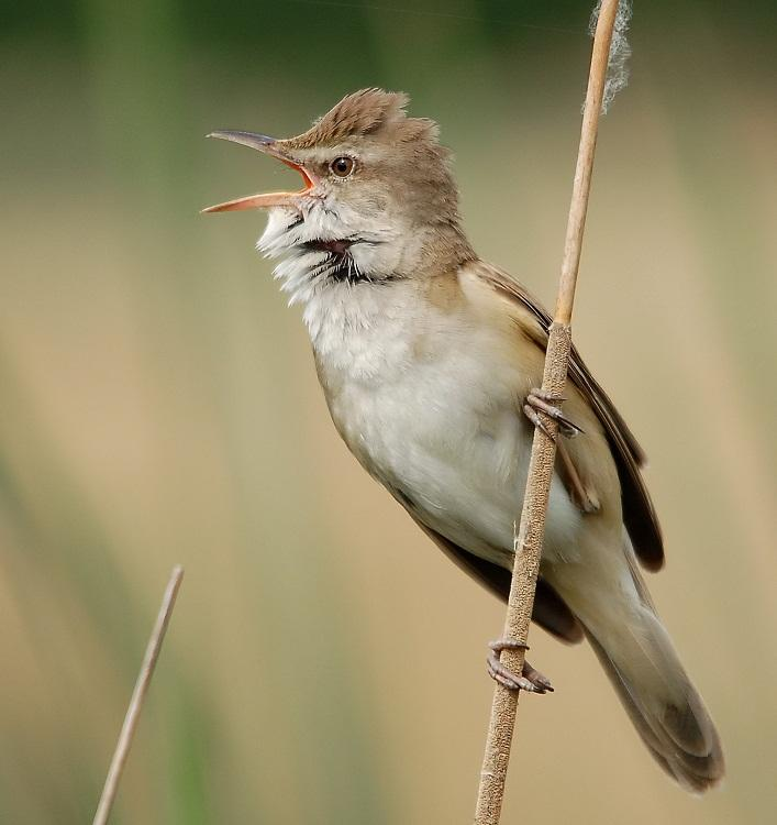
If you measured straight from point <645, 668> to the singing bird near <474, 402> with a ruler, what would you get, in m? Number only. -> 0.093
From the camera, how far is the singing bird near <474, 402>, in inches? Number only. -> 15.1
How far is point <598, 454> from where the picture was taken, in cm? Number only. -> 40.4
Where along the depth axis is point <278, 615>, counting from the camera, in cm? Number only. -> 28.9
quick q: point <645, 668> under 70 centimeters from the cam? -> Yes
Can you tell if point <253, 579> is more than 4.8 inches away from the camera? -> Yes
